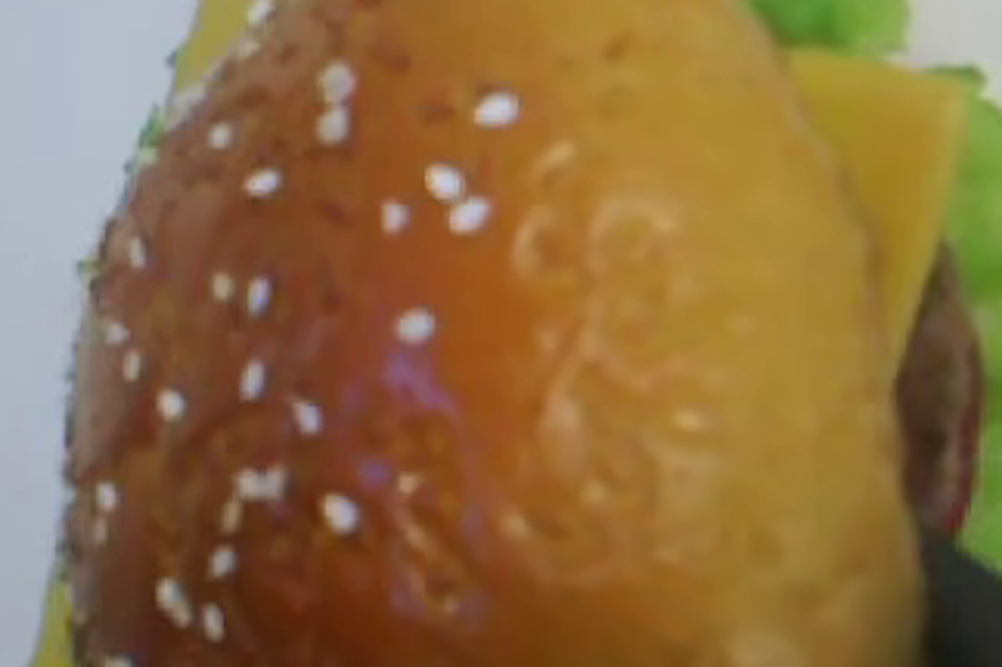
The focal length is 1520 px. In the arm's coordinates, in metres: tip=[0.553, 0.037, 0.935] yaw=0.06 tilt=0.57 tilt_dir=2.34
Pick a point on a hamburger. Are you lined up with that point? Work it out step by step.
Hamburger: pixel (528, 398)
Spot straight below the gripper: (342, 634)
Offset right in the image ≈ 0.024 m
Offset up in the image ≈ 0.020 m
Image right, in the arm's axes = (cos(yaw), sin(yaw)) = (cos(0.06), sin(0.06)) = (0.998, 0.060)
Image up, in the arm's axes = (-sin(yaw), cos(yaw)) = (-0.060, 0.998)
Move = offset right · image right + offset up · image up = 0.024 · (0.998, 0.060) + 0.020 · (-0.060, 0.998) = (0.023, 0.021) m
New position = tip + move = (0.553, 0.037) + (0.023, 0.021) = (0.576, 0.058) m
Distance to move = √(0.023² + 0.021²) = 0.031 m
Lined up (within 0.02 m)? 0.031 ≥ 0.02, so no
